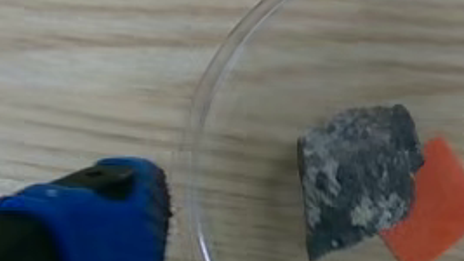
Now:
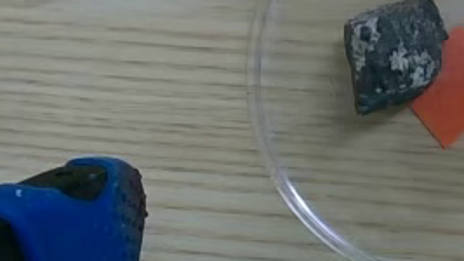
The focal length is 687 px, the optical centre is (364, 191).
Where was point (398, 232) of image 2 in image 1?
out of view
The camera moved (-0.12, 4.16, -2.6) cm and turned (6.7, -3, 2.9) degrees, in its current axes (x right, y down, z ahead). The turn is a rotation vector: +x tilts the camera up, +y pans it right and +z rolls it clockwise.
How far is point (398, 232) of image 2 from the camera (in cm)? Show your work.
Same point in image 1: out of view, so can't triangulate
Depth by eye ≈ 16.2 cm
